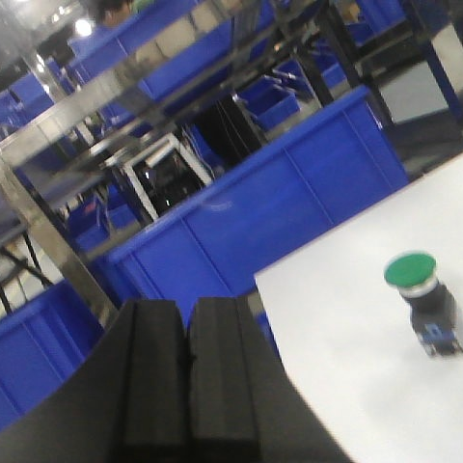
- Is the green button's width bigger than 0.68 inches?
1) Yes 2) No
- 1
